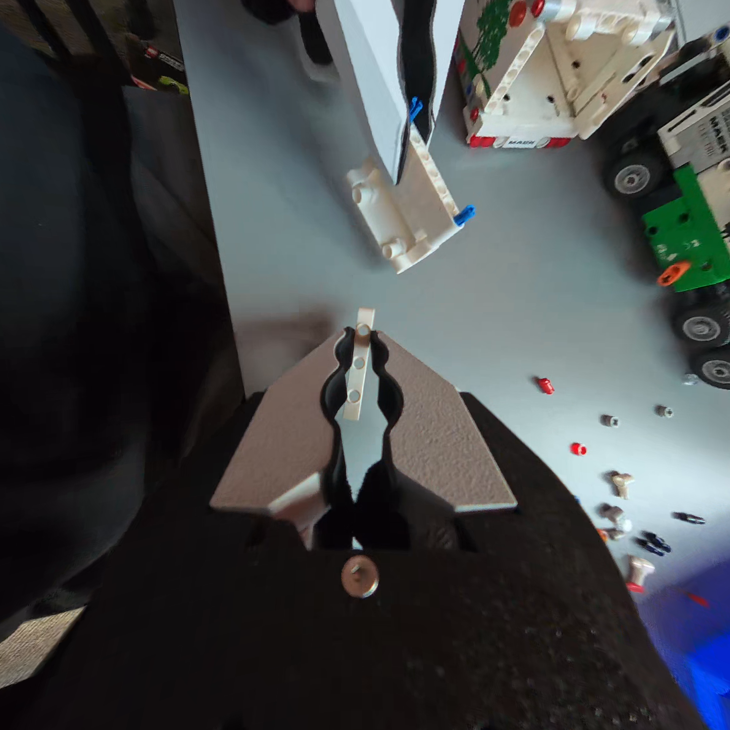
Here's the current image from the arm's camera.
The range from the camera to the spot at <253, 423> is 8.4 cm.
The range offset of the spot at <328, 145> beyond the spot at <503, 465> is 9.7 cm.
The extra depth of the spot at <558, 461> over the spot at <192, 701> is 15.2 cm.
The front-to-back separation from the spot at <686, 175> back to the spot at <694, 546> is 3.6 cm.
